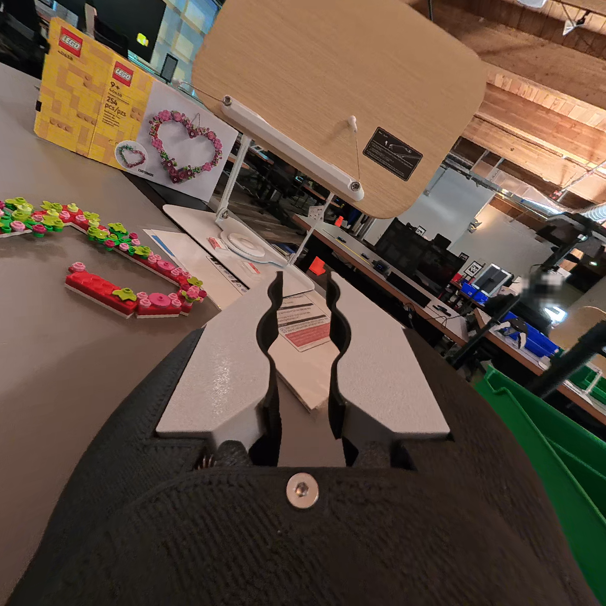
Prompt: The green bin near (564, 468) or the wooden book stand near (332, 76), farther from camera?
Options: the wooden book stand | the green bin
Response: the wooden book stand

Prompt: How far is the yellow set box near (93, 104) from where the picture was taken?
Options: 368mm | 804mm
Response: 368mm

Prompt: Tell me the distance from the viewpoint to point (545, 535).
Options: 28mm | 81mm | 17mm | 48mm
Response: 48mm

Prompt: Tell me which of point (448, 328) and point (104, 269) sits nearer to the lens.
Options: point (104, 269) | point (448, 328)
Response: point (104, 269)

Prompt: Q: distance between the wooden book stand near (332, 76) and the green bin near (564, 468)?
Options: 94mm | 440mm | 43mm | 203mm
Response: 440mm

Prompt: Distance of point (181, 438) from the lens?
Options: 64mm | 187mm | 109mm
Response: 64mm

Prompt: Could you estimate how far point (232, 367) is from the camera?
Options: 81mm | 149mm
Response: 81mm

